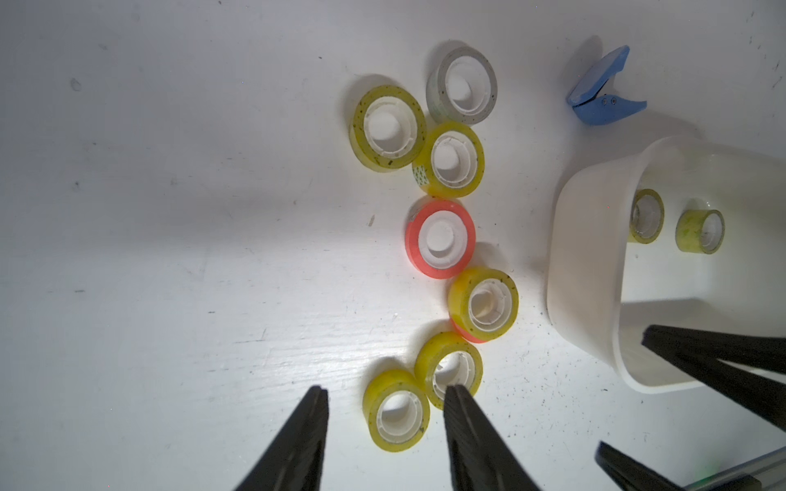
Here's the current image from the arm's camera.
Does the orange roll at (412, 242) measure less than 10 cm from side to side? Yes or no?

yes

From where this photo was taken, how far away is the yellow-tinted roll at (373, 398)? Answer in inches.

I'd estimate 7.4 in.

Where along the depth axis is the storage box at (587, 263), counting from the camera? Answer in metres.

The depth is 0.197 m.

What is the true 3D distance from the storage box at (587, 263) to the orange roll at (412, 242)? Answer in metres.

I'd say 0.126 m.

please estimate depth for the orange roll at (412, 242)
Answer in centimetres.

Somewhere near 19.3 cm.

